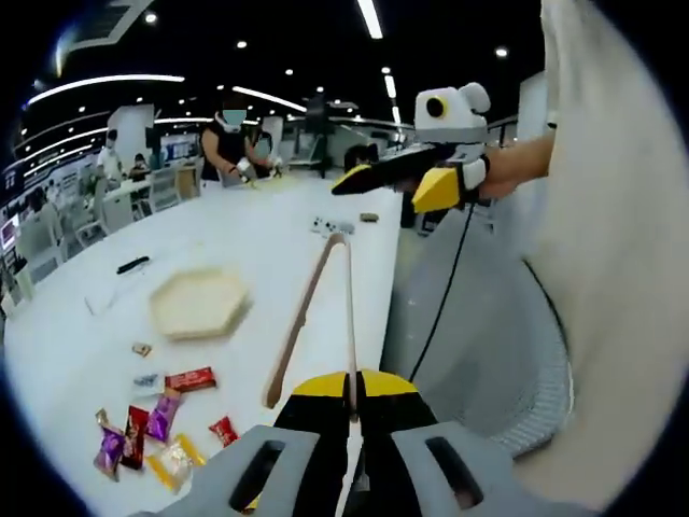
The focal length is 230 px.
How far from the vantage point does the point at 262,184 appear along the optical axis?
148.8cm

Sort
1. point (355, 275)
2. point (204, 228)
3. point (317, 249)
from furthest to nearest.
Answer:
point (204, 228), point (317, 249), point (355, 275)

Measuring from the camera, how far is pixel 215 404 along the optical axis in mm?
212

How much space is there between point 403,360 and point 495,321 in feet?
0.525

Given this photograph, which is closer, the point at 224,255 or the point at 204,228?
the point at 224,255

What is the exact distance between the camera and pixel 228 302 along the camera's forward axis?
38.7 centimetres

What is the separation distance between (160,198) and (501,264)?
10.465 ft

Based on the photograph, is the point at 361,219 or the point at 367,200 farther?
the point at 367,200

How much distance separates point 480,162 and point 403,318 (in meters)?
0.300

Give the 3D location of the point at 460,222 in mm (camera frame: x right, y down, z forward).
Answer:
(212, -77, 393)

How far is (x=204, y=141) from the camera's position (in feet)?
3.941

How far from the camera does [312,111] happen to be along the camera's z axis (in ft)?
6.012

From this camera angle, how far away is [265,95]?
3845 millimetres

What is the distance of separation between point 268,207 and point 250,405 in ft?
2.965

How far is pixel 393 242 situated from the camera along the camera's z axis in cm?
75.0

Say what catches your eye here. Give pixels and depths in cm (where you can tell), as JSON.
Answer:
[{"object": "black cable", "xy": [447, 291]}, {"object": "pale hexagonal wooden tray", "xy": [198, 301], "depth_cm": 37.2}, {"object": "person", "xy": [228, 140], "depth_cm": 125.7}, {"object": "white table", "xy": [258, 232], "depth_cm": 70.5}]

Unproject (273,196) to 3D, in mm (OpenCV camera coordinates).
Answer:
(-415, -368, 1181)

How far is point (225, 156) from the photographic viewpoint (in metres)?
1.275
